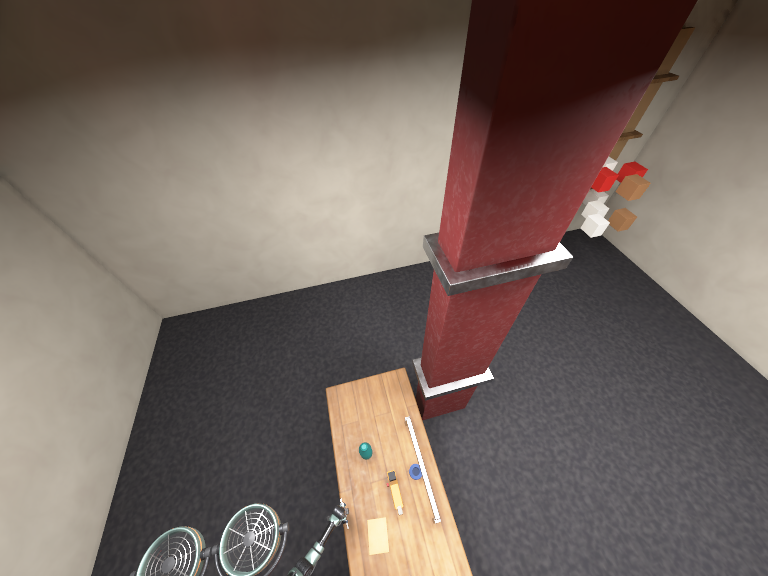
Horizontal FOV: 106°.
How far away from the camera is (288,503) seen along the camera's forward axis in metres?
2.675

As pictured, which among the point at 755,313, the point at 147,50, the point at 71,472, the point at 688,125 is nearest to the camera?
the point at 147,50

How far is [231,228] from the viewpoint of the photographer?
3.295 meters

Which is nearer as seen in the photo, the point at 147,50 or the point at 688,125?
the point at 147,50

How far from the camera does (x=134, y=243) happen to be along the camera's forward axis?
313.7 cm

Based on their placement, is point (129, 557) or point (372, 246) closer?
point (129, 557)

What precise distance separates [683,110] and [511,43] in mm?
4530

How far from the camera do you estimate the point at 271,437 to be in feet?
9.962

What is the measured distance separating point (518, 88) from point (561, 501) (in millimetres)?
3315

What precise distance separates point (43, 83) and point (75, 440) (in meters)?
2.845

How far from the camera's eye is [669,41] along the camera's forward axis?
76.0 cm

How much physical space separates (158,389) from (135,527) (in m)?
1.321

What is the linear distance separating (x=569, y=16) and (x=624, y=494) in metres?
3.628

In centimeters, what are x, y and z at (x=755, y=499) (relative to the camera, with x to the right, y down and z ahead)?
(329.6, 187.7, 257.1)

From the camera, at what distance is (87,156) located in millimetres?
2456

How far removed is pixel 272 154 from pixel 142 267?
210.9 centimetres

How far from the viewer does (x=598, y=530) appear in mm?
2478

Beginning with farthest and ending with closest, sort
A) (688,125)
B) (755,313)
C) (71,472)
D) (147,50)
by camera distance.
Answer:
(688,125), (755,313), (71,472), (147,50)

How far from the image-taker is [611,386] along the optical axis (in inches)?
127.63

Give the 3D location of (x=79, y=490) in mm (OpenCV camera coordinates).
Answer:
(-2599, 1729, 2473)

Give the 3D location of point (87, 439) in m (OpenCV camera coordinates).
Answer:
(-2.700, 1.380, 2.638)

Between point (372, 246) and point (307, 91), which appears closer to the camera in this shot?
point (307, 91)

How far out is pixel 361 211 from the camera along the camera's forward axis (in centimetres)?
356.6
